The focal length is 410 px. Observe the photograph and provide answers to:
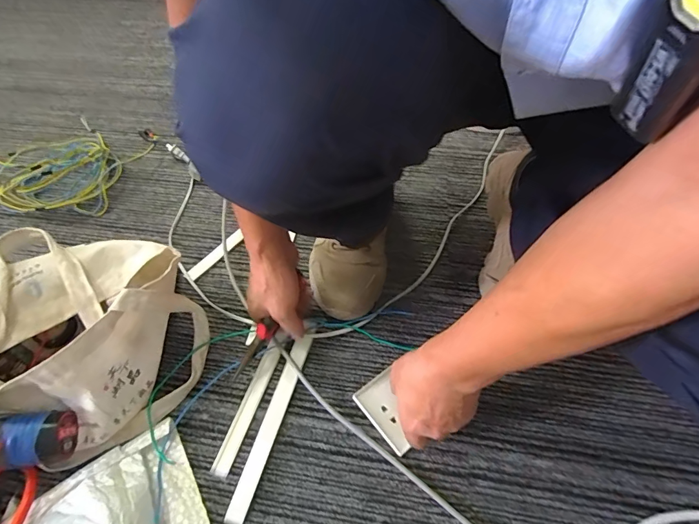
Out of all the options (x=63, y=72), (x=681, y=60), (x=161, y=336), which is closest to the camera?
(x=681, y=60)

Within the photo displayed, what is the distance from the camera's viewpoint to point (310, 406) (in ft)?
1.669

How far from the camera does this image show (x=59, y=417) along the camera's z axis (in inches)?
16.71

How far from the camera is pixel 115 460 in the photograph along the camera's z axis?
1.477ft

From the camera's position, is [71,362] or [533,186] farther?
[533,186]

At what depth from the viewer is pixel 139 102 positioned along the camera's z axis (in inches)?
35.53

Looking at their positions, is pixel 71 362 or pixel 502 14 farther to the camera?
pixel 71 362

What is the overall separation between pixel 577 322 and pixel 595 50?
0.463 feet

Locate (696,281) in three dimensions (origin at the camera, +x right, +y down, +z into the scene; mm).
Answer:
(154, 9, 194)

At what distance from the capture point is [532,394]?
1.761 feet

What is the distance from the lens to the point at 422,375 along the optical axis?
1.260 ft

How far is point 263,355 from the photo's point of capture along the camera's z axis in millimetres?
542

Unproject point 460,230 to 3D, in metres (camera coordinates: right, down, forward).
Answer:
(0.177, -0.050, 0.674)

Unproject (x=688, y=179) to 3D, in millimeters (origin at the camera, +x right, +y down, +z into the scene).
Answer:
(146, -36, 187)

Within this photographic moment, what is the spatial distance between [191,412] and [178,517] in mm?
112

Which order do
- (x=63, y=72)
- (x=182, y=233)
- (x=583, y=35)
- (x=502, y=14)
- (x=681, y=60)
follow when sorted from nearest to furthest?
(x=681, y=60), (x=583, y=35), (x=502, y=14), (x=182, y=233), (x=63, y=72)

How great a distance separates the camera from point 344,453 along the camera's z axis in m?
0.480

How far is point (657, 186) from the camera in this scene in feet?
0.660

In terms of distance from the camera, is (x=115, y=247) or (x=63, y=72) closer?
(x=115, y=247)

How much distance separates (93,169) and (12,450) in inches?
19.15

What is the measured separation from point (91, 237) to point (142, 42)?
2.349 feet

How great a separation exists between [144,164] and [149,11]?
861 mm

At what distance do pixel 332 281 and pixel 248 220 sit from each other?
0.177m
